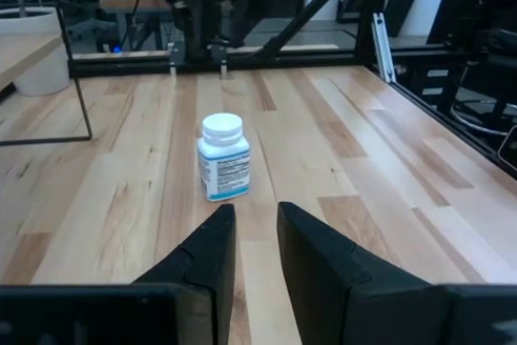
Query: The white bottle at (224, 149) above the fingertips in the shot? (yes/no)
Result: Yes.
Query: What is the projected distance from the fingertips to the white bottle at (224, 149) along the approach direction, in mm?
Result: 219 millimeters forward.
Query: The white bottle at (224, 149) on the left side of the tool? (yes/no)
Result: yes
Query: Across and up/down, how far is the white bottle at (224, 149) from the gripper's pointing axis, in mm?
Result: 10 millimeters left; 49 millimeters down.
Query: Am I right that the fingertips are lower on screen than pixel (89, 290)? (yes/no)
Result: No.
